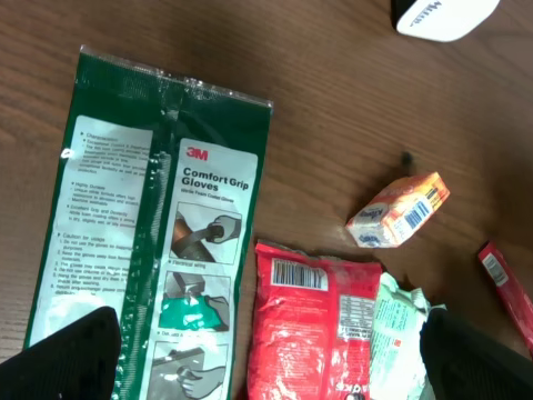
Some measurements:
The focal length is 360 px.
Operator: If objects were handed over in order from the top of the image to the bottom, which of the white barcode scanner or the small orange packet at <404, 205> would be handed over first?
Robot: the white barcode scanner
Operator: Should a planner that only sees the right half of the picture be able to grasp the white barcode scanner?
Robot: yes
Operator: Would telling the robot to swing its gripper leftward in the camera frame send it toward it or away from it, with respect to the white barcode scanner?
Robot: away from it
